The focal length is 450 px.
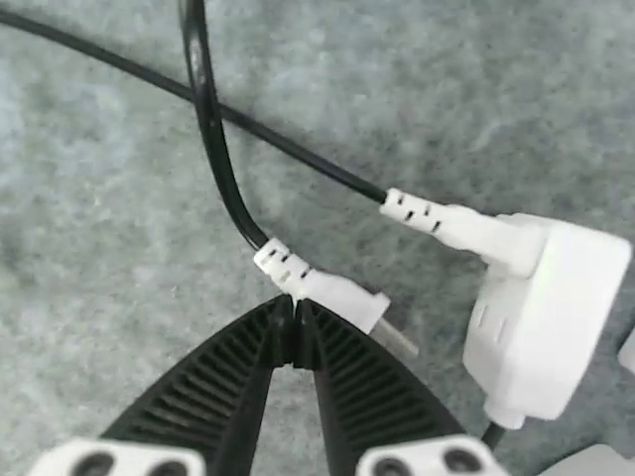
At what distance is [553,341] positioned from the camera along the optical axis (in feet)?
0.363

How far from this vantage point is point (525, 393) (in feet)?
0.376

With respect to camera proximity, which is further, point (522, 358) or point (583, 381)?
point (583, 381)

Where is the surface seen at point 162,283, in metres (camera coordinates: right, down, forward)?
(-0.046, 0.015, 0.139)

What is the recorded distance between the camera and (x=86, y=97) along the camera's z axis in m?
0.128

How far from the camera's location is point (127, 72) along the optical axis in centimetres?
12.7

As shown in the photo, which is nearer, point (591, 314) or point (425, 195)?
point (591, 314)

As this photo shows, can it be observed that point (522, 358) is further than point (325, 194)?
No

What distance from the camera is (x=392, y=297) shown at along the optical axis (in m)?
0.140

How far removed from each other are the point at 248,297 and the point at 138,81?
0.230ft

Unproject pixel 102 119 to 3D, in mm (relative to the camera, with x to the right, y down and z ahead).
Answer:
(-60, -33, 129)

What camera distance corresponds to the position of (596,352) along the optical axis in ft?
0.476

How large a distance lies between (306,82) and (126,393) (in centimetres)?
11.2

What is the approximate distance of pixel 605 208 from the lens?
0.437 feet

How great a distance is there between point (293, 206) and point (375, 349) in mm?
50

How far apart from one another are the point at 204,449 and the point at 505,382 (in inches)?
3.06

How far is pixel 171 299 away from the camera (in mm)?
140

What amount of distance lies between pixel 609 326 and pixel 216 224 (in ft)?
0.418

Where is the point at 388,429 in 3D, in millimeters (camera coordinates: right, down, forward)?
(14, 36, 83)

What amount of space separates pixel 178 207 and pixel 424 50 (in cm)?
8.3

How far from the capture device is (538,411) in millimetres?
116
